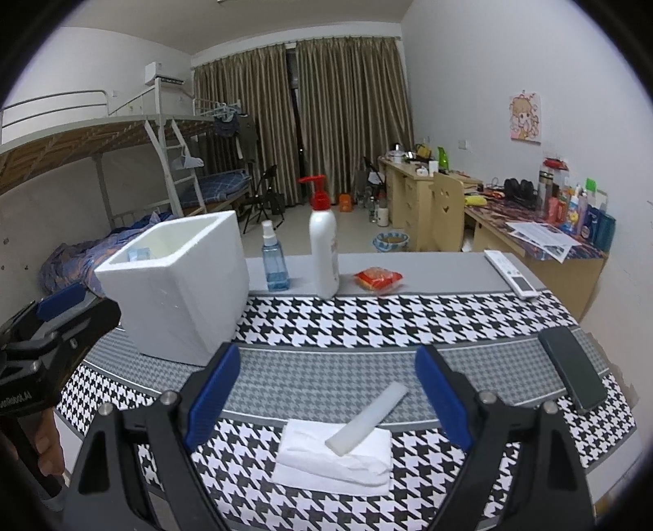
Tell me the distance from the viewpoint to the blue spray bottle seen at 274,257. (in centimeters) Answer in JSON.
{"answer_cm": 42.8}

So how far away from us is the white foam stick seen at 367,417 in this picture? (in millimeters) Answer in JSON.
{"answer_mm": 227}

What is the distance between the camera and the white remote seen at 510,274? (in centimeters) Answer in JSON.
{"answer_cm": 40.9}

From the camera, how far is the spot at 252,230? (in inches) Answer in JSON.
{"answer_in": 119.4}

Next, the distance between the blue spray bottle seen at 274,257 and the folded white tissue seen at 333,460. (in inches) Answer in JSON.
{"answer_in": 13.0}

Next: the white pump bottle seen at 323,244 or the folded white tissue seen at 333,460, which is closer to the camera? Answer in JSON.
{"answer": "folded white tissue"}

